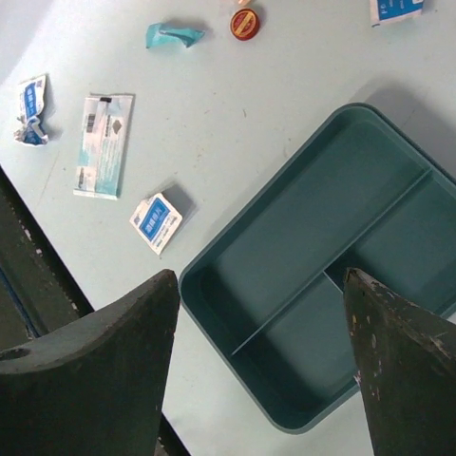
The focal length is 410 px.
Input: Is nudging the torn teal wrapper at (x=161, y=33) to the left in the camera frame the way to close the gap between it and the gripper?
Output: No.
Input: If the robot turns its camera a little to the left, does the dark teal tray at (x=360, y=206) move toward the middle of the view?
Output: No.
